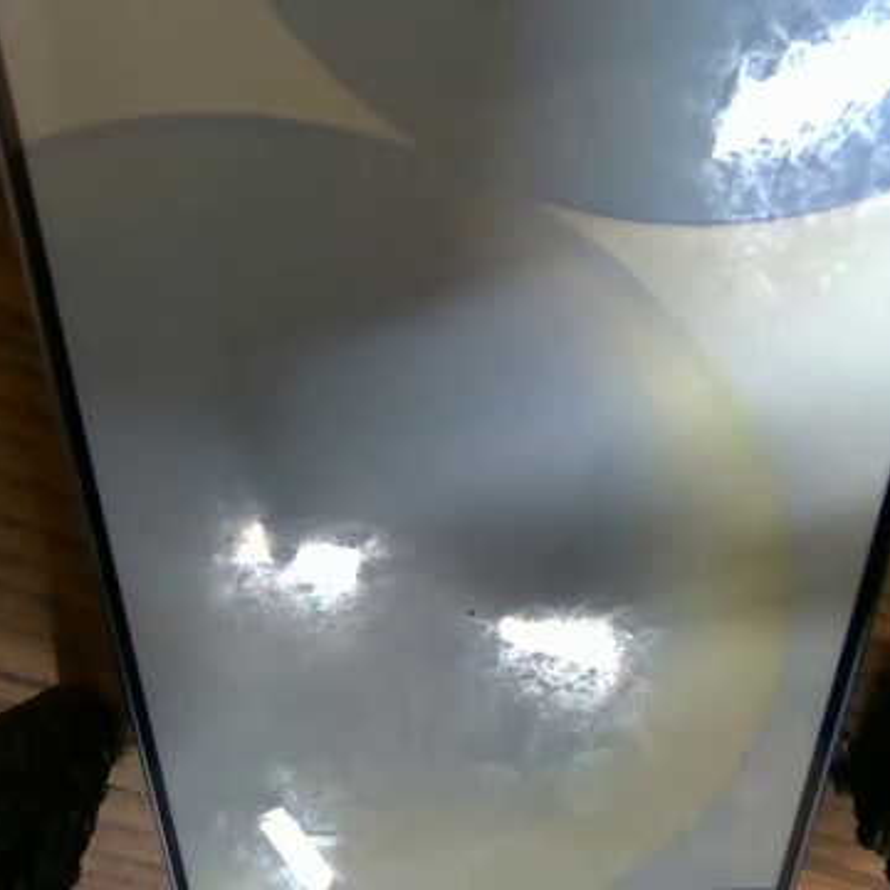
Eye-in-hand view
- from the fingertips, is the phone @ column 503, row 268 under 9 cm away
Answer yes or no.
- Yes.
